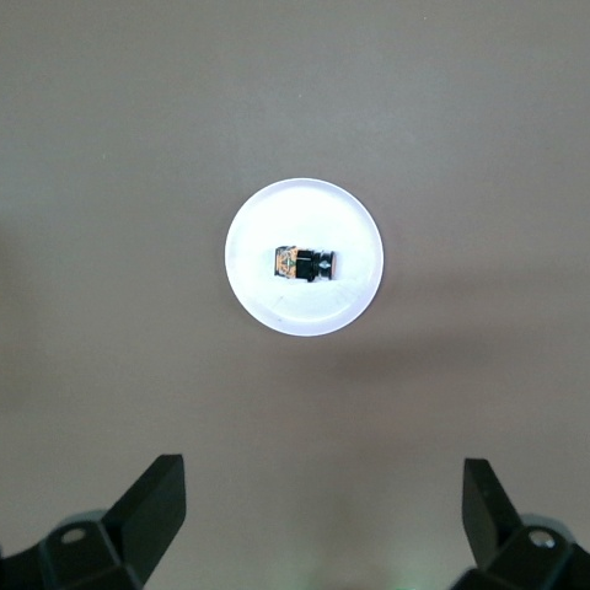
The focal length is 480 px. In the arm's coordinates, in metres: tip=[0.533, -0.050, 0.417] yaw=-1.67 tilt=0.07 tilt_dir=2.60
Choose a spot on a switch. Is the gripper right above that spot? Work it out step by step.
Switch: at (304, 263)
Spot straight below the gripper: (357, 286)
Error right in the picture ≈ -0.059 m
Error up in the picture ≈ 0.031 m
Picture right, in the arm's axes = (cos(yaw), sin(yaw)) = (cos(-1.67), sin(-1.67)) = (-0.099, -0.995)
Picture up, in the arm's axes = (-sin(yaw), cos(yaw)) = (0.995, -0.099)
Move = error right × picture right + error up × picture up = -0.059 × (-0.099, -0.995) + 0.031 × (0.995, -0.099) = (0.037, 0.056) m
New position = tip + move = (0.533, -0.050) + (0.037, 0.056) = (0.570, 0.006) m
Distance to move = √(0.037² + 0.056²) = 0.067 m
Lined up (within 0.02 m)? 0.067 ≥ 0.02, so no
